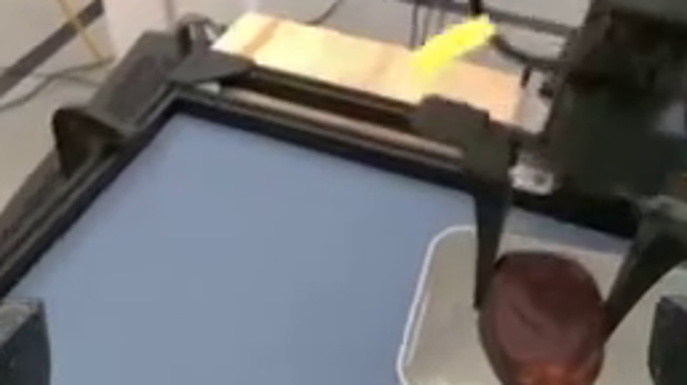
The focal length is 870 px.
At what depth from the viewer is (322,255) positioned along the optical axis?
25.41 inches

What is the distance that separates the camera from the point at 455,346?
1.880ft

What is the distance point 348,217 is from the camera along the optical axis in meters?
0.676

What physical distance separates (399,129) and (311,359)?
245mm

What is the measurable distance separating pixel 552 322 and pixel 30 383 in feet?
1.196

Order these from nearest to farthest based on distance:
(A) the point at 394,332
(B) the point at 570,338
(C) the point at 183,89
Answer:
(B) the point at 570,338, (A) the point at 394,332, (C) the point at 183,89

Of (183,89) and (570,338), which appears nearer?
(570,338)

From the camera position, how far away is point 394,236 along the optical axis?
66.2 cm

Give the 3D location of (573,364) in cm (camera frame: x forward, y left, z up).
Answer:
(41.9, -10.8, -8.2)

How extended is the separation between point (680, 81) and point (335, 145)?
385 millimetres

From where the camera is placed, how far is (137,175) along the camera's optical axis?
706 millimetres

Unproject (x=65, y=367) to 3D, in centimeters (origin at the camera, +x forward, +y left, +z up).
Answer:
(56.2, 18.5, -11.6)

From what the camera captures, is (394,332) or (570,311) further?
(394,332)

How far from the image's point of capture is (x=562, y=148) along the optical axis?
393 millimetres

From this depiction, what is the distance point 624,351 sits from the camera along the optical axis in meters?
0.565

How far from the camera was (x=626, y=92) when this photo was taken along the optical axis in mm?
376

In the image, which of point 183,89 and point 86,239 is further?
point 183,89

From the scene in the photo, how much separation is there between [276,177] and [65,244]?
0.176 metres

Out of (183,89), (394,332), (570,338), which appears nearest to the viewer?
(570,338)

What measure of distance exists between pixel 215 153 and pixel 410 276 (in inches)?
8.12

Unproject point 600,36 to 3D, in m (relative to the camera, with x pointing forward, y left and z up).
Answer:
(0.369, -0.106, 0.065)

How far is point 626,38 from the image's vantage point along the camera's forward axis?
36.4cm

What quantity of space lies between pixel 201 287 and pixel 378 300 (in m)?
0.126
